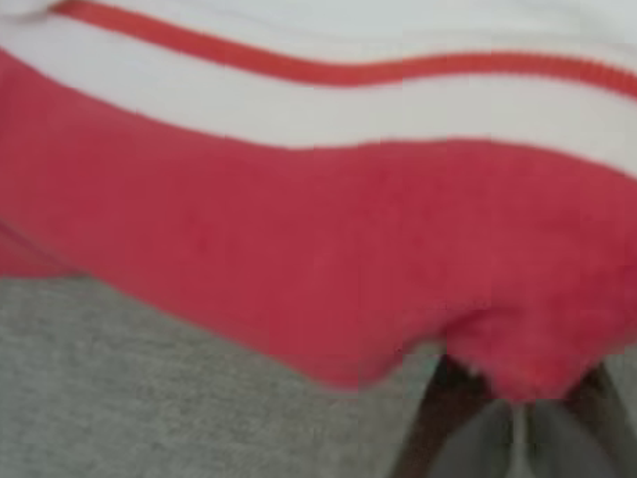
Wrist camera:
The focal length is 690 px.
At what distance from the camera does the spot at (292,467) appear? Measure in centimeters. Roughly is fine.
The camera is 11 cm from the spot at (292,467).
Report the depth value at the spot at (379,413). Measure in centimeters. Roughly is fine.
Depth: 11 cm.
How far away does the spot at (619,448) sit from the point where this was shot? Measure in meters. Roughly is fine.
Estimated at 0.07 m.
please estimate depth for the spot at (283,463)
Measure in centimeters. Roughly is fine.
Its depth is about 11 cm.
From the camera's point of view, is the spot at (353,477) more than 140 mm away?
no
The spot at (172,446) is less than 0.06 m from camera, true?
no
